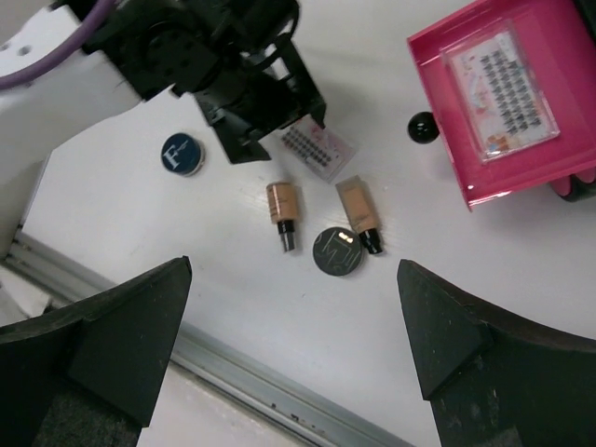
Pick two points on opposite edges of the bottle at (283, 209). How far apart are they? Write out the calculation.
Actual size ≈ 8.9 cm
Opposite edges: (279, 183), (291, 250)
Size in pixels = √((291 - 279)² + (250 - 183)²) = 68 px
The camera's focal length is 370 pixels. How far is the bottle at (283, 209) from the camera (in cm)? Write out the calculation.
Distance from the camera = focal length · actual size / size in pixels = 370 · 8.9 / 68 = 48.4 cm
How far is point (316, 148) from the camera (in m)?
0.508
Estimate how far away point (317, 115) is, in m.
0.420
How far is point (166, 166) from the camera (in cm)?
55.3
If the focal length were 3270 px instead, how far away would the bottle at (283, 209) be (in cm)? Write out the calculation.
Distance from the camera = focal length · actual size / size in pixels = 3270 · 8.9 / 68 = 428.0 cm
